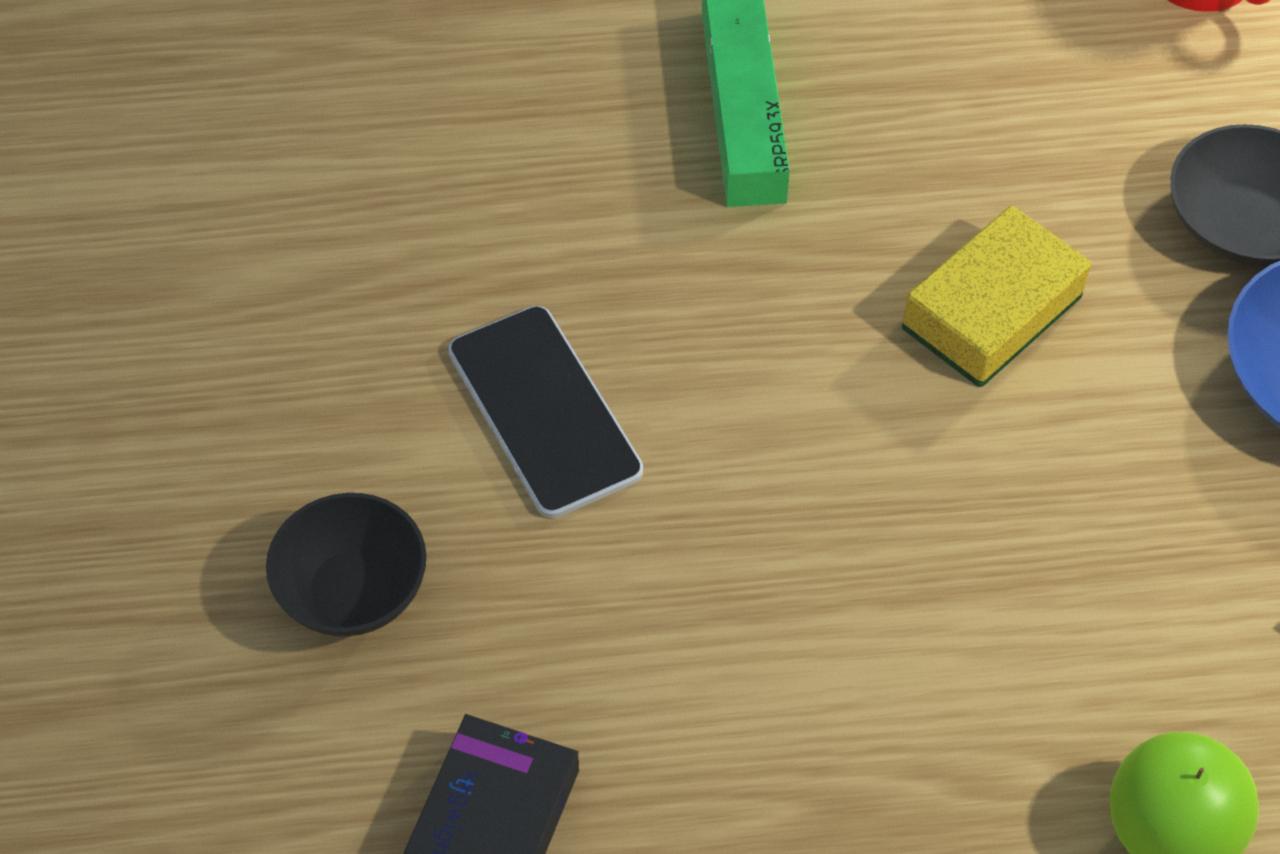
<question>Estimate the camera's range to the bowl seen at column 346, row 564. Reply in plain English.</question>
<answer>The z-distance from the camera to the bowl seen at column 346, row 564 is 139 centimeters.</answer>
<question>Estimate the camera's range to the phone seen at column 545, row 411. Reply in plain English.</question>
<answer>The z-distance from the camera to the phone seen at column 545, row 411 is 144 centimeters.</answer>
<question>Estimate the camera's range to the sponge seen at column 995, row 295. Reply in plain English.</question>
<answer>The z-distance from the camera to the sponge seen at column 995, row 295 is 146 centimeters.</answer>
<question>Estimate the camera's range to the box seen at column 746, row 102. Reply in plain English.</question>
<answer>The z-distance from the camera to the box seen at column 746, row 102 is 155 centimeters.</answer>
